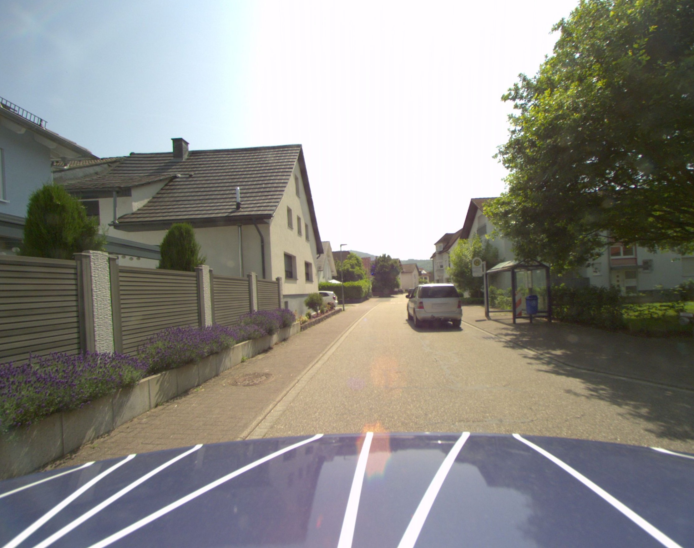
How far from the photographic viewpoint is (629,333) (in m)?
7.61

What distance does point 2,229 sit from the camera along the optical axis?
4433mm

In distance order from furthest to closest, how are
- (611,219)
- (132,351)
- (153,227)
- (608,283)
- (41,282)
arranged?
(608,283) > (153,227) > (611,219) > (132,351) > (41,282)

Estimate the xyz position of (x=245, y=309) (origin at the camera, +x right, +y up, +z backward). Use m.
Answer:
(-2.76, -0.99, -8.11)

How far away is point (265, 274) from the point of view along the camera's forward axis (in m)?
11.8

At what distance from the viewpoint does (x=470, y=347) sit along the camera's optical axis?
762 centimetres

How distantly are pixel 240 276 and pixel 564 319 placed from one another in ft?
42.5

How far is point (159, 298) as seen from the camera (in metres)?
5.17

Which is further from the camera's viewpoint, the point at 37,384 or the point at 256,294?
the point at 256,294

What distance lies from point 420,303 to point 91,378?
8817 mm

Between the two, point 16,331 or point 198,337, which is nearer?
point 16,331

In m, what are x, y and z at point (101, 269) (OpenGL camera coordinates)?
(-3.31, 0.04, -4.18)

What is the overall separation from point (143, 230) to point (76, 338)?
944 centimetres

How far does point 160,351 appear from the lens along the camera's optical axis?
14.5 ft

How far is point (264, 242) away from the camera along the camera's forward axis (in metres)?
11.8

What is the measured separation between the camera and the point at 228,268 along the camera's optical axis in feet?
39.2

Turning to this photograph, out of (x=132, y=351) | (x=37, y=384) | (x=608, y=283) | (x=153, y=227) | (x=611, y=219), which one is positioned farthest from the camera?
(x=608, y=283)

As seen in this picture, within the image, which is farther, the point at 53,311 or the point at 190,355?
the point at 190,355

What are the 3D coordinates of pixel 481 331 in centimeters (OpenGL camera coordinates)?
(512, -218, -1024)

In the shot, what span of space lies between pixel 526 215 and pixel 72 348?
10.8 meters

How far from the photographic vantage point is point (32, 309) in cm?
340

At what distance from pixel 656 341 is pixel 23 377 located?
38.6 ft

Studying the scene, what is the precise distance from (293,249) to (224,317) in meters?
8.36
